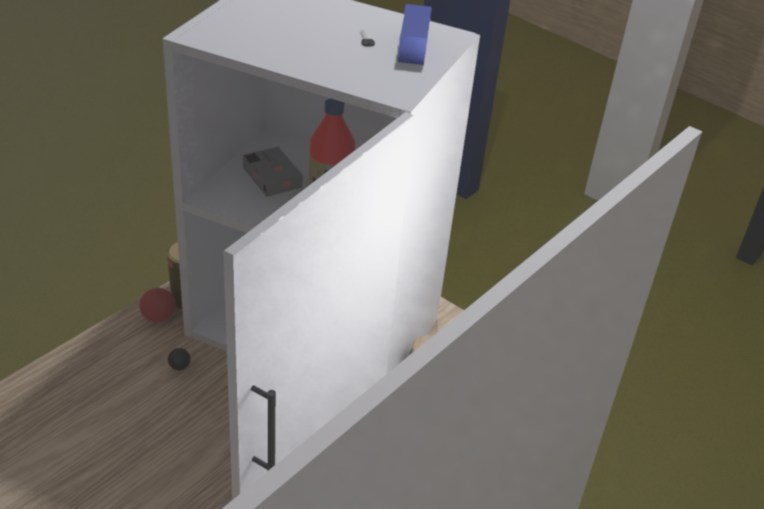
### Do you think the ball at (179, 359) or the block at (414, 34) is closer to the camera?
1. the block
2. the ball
1

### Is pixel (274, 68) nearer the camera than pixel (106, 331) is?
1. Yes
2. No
1

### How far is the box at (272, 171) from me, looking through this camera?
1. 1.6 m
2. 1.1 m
1

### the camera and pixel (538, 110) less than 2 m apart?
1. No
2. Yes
1

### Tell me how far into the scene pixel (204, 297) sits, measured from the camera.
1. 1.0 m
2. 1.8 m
2

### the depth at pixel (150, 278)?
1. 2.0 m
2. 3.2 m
2

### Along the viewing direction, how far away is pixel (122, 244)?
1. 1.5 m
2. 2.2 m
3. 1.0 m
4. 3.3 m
4

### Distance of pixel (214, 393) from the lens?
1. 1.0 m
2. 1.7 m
2

